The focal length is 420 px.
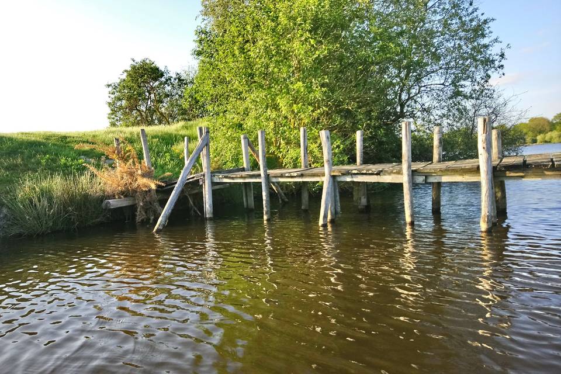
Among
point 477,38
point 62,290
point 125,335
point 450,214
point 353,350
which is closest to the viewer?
point 353,350

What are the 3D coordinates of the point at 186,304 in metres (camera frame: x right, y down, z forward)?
(-1.34, 1.69, 6.07)

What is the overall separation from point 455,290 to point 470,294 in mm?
250

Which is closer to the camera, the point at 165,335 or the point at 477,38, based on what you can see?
the point at 165,335

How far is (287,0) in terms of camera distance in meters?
15.4

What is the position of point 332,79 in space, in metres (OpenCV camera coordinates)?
(1.87, -3.88, 15.35)

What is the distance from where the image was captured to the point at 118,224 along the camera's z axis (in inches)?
562

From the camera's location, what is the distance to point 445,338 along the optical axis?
454 cm

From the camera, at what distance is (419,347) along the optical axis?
434 cm

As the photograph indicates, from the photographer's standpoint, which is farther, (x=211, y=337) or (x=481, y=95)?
(x=481, y=95)

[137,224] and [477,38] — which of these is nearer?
[137,224]

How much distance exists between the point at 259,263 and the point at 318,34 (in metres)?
9.94

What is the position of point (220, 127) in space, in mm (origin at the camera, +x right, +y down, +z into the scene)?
(-2584, -2559, 18109)

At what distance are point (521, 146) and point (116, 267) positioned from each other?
21819mm

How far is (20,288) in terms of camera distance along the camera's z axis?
24.5ft

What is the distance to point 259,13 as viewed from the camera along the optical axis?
17234mm

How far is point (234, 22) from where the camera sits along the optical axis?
18500mm

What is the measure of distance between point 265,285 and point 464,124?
1692 cm

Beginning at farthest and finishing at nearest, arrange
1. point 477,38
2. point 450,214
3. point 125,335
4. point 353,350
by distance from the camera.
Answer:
1. point 477,38
2. point 450,214
3. point 125,335
4. point 353,350

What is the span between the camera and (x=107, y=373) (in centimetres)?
425

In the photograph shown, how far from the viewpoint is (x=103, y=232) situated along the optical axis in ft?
41.8

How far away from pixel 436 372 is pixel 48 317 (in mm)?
5126

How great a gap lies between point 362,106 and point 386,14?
508 centimetres
